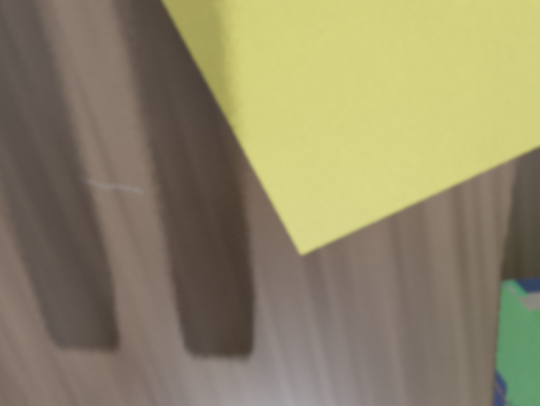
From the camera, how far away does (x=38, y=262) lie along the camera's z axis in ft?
0.27

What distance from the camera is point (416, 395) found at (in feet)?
0.32

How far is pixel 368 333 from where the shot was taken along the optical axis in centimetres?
9.2

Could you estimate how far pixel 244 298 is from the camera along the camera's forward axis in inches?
3.44

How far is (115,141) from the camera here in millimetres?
75

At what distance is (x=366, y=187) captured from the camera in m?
0.07

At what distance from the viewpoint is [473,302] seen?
0.297 feet

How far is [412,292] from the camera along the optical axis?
0.09m

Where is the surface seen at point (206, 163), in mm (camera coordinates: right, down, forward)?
(-10, -6, 77)

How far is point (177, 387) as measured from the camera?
0.309 ft
